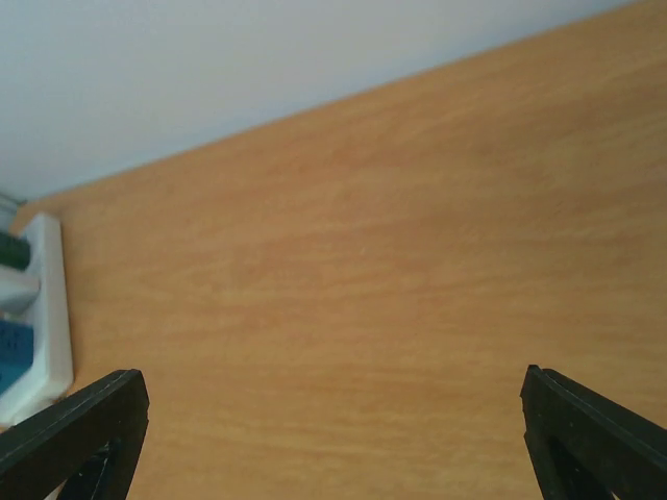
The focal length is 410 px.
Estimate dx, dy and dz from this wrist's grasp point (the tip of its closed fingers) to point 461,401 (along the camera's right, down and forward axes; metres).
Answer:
(0.075, 0.056, 0.140)

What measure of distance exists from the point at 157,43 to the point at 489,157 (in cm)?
31.3

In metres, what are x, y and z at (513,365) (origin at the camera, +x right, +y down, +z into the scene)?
(0.103, 0.067, 0.230)

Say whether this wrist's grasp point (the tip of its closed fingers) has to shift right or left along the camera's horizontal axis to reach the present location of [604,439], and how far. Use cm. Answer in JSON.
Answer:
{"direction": "right", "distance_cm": 4.4}

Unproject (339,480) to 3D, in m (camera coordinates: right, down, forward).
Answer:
(0.005, 0.145, 0.252)

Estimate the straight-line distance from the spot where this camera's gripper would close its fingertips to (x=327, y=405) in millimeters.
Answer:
196

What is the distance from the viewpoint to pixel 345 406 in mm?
270

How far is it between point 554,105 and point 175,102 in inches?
14.69

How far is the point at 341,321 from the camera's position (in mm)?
299

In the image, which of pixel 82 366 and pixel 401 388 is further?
pixel 82 366

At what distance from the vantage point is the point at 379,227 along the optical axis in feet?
1.040

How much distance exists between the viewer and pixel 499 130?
299 millimetres

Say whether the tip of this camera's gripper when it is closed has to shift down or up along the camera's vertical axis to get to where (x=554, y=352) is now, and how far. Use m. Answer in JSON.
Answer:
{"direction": "down", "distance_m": 0.024}

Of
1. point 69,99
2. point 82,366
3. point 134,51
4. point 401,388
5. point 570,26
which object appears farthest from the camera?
point 69,99

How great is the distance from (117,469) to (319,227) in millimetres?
275

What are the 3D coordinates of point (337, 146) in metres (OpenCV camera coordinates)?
(0.006, -0.093, 0.380)

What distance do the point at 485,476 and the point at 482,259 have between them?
0.125 meters

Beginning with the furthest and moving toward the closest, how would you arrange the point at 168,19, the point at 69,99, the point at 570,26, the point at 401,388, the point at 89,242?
the point at 89,242
the point at 69,99
the point at 168,19
the point at 570,26
the point at 401,388

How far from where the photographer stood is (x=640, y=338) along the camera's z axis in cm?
20.6

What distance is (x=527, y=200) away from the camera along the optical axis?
266mm

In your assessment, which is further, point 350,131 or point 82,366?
point 82,366

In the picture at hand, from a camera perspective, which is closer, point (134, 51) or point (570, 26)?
point (570, 26)

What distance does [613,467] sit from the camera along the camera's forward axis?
2.55 inches

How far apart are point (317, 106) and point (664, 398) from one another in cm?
35.9

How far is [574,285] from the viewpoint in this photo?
0.759ft

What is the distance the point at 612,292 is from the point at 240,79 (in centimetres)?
36.1

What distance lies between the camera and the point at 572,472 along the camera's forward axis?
79 millimetres
